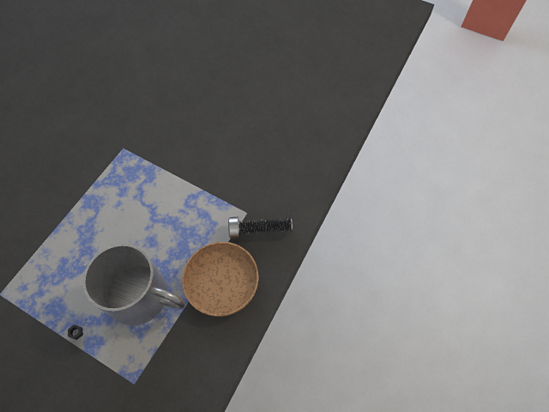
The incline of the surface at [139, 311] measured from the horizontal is 90 deg.
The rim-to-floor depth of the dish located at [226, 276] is 15 mm.
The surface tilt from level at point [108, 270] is 90 deg.
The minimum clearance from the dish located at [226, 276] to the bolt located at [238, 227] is 8 mm.
